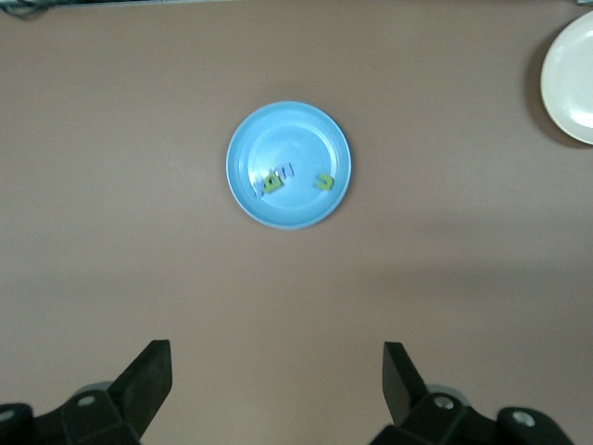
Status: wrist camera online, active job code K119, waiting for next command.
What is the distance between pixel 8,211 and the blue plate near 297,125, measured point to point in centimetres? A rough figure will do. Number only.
55
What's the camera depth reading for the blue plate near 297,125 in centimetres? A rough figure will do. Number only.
58
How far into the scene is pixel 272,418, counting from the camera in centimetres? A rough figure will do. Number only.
63
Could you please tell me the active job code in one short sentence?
The active job code is K119.
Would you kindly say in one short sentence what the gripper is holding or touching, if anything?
The gripper does not appear to be holding or touching anything.
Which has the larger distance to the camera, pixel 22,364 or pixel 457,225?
pixel 22,364
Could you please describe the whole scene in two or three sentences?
A blue plate holding a few small green and bluish letter-like pieces sits on a plain beige surface. Part of a white plate is visible at the right edge. Two dark gripper fingers reach in from the bottom corners.
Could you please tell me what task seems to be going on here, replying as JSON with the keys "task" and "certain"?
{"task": "possibly picking up or moving small letter-like pieces between plates", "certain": false}
